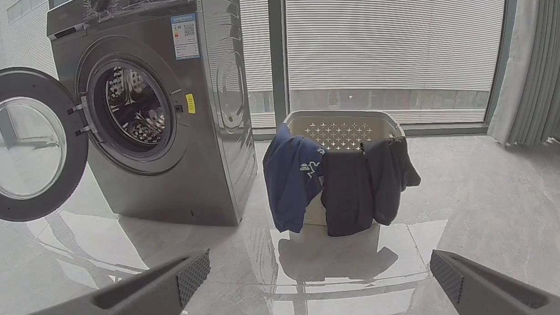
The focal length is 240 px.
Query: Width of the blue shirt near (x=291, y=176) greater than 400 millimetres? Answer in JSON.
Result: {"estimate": false}
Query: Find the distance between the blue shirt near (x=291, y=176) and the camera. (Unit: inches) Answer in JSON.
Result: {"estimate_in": 26.1}
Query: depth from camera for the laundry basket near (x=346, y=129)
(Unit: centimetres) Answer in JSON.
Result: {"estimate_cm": 91.1}
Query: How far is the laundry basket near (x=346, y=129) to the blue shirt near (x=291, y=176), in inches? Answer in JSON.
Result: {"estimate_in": 13.5}
